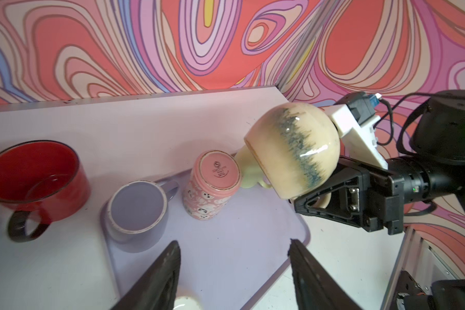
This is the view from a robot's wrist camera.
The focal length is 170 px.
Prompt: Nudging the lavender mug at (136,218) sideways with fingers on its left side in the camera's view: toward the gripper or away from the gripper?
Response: Toward the gripper.

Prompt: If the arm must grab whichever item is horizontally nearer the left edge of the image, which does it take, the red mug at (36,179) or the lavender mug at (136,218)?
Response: The red mug.

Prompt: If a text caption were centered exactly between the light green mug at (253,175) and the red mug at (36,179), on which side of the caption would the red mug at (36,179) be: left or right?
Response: Left.

